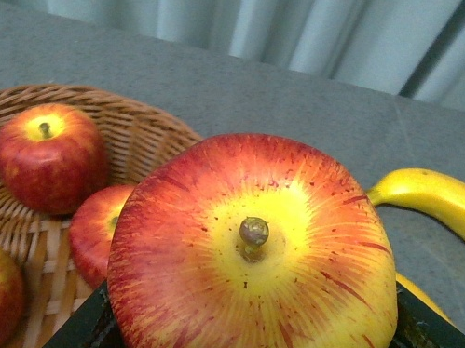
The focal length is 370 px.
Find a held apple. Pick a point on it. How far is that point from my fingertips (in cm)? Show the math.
Where the fingertips would meet: pixel (239, 275), depth ≈ 10.2 cm
Held apple: pixel (253, 274), depth ≈ 7.3 cm
Ahead = object depth - fingertip depth = 7.3 - 10.2 = -2.9 cm
Right of the fingertips ≈ 0.0 cm
Down from the fingertips ≈ -0.6 cm
Total distance = √(ahead² + right² + down²) = √((-2.9)² + 0.0² + (-0.6)²) = 3.0 cm
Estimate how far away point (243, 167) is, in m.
0.083
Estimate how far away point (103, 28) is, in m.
0.483
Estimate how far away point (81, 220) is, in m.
0.208
